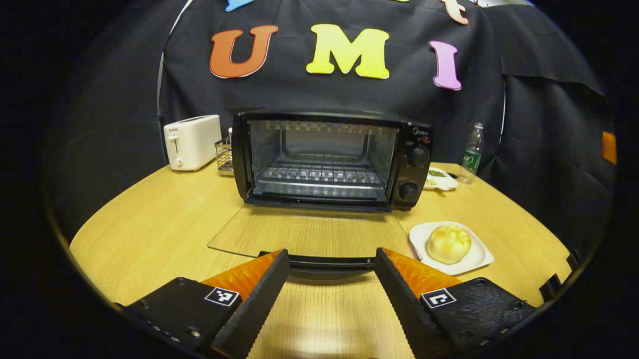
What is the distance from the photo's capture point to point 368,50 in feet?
1.854

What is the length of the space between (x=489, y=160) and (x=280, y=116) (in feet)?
3.226

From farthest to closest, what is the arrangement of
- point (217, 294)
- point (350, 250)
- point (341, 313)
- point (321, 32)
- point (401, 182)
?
point (321, 32)
point (401, 182)
point (350, 250)
point (341, 313)
point (217, 294)

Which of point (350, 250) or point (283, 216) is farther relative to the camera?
point (283, 216)

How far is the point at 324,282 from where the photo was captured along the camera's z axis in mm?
193

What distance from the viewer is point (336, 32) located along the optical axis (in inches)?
20.99

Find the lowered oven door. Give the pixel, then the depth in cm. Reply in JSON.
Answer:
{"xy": [310, 237], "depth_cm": 26.7}

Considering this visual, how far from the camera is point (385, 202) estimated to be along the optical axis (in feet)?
1.041

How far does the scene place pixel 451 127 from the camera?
0.678m

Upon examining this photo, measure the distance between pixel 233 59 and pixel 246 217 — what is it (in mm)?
692

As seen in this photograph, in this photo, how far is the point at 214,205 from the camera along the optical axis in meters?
0.327

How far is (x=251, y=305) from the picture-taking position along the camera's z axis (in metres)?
0.071

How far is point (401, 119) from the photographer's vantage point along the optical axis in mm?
271

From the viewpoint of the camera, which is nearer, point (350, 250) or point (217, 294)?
point (217, 294)

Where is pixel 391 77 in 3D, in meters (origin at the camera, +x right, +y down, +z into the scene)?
(0.271, -0.449, 0.605)

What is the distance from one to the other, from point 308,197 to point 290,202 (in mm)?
33

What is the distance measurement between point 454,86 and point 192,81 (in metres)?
1.136

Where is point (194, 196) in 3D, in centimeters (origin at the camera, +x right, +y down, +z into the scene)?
(-26.8, 4.4, 34.9)
